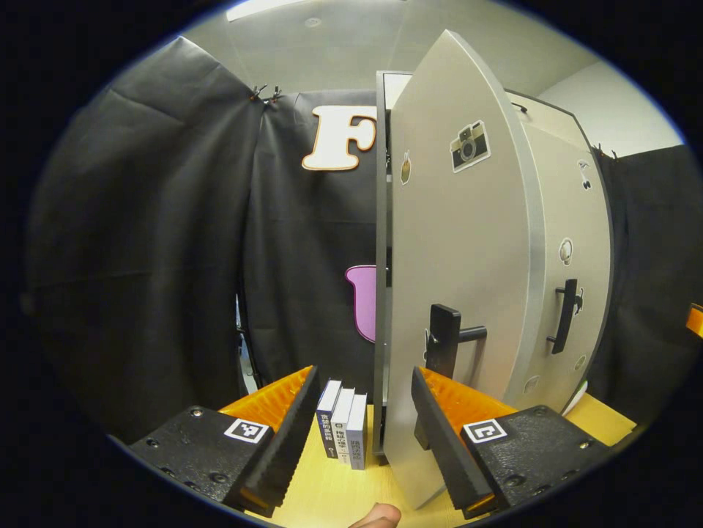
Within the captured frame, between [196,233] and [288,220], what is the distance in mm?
288

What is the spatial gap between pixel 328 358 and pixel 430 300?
23.59 inches

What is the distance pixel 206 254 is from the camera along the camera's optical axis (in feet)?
1.62

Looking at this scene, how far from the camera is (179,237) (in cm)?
40.7

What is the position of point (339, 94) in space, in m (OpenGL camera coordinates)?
(-0.059, 0.698, -0.638)

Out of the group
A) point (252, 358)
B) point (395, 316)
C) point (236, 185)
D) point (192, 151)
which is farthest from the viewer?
point (252, 358)

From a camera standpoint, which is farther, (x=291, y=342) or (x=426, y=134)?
(x=291, y=342)

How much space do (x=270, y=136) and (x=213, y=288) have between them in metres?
0.59

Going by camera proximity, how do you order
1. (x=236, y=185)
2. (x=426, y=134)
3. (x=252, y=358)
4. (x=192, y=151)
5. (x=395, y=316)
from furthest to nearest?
(x=252, y=358) → (x=236, y=185) → (x=192, y=151) → (x=395, y=316) → (x=426, y=134)

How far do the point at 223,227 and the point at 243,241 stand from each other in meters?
0.10

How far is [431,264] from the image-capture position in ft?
0.71

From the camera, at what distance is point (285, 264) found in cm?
68.9

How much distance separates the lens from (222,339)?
0.54 metres

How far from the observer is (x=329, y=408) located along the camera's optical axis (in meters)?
0.43

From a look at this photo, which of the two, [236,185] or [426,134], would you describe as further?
[236,185]

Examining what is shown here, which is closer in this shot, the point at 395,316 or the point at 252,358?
the point at 395,316

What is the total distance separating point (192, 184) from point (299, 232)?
0.36 meters

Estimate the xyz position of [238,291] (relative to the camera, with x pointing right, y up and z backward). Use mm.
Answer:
(-341, -92, -643)

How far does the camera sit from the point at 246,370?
66.8 cm

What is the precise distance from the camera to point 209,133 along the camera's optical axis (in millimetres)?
432

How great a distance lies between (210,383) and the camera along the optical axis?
18.04 inches

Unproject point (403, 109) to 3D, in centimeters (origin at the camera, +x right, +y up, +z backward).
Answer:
(7.2, 26.5, -27.5)

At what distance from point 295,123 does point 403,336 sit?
0.79m
